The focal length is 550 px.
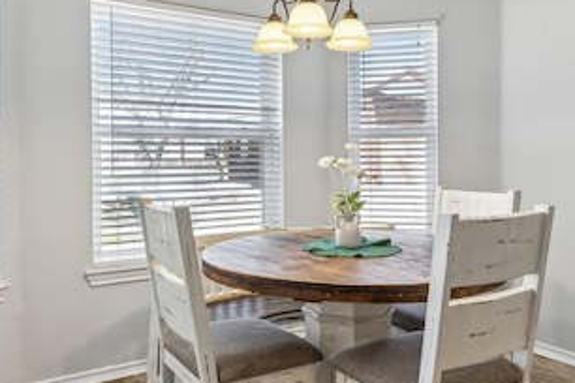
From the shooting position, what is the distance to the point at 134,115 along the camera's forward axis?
3007 mm

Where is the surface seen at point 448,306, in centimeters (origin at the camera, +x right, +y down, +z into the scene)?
(42, 30, 148)

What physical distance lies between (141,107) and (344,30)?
4.63ft

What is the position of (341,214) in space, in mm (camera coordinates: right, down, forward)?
(223, 92, 2331)

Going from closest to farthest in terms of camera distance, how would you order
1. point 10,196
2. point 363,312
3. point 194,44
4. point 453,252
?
point 453,252, point 363,312, point 10,196, point 194,44

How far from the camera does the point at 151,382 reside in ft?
8.27

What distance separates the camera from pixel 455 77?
3525mm

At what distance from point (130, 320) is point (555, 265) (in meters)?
2.43

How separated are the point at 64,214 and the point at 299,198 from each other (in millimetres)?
1455

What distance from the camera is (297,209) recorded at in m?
3.62

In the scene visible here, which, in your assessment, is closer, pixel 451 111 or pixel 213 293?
pixel 213 293

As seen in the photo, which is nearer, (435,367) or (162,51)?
(435,367)

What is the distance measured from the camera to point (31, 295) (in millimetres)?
2757

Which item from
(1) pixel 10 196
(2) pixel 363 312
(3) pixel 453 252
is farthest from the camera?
(1) pixel 10 196

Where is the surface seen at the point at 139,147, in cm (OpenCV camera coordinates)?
(-82, -25, 304)

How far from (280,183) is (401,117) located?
90 centimetres

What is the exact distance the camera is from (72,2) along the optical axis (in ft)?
9.08

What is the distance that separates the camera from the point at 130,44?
117 inches

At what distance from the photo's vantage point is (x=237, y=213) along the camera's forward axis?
135 inches

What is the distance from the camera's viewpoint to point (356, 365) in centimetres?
181

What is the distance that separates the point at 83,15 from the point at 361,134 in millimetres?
1868

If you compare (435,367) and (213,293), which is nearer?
(435,367)

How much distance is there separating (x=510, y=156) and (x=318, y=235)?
1566 millimetres
